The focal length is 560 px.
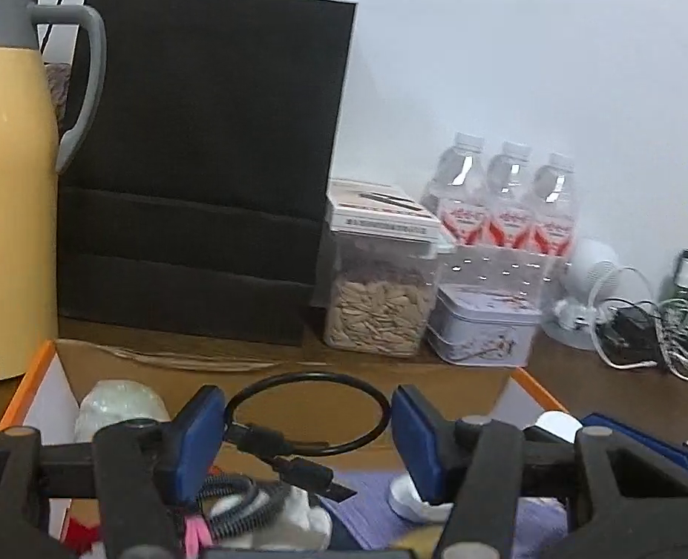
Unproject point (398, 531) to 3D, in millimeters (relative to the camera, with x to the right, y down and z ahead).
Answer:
(28, 126, 259)

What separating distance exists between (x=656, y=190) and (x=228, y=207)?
58.2 centimetres

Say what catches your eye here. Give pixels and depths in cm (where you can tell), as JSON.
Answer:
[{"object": "small tin", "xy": [485, 334], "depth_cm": 55.0}, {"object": "coiled black cable", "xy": [307, 416]}, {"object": "black paper bag", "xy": [203, 182], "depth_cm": 48.3}, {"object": "orange cardboard box", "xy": [33, 382], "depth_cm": 26.0}, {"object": "clear seed jar", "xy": [378, 301]}]

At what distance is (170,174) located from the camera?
47.7 cm

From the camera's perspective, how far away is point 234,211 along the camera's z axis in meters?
0.491

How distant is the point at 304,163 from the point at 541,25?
35.6cm

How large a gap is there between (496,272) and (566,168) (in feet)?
0.505

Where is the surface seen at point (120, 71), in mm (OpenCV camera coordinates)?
(-199, -186, 445)

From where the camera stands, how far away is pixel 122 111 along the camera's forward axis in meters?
0.455

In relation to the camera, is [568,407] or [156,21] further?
[568,407]

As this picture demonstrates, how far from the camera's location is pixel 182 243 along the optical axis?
19.42 inches

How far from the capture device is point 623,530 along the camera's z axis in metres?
0.062

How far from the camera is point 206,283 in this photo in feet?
1.652

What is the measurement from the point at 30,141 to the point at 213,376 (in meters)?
0.210

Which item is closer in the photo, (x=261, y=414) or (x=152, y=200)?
(x=261, y=414)

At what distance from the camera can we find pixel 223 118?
1.536 feet

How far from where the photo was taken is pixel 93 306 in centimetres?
49.5

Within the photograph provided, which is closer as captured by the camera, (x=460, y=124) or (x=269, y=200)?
(x=269, y=200)
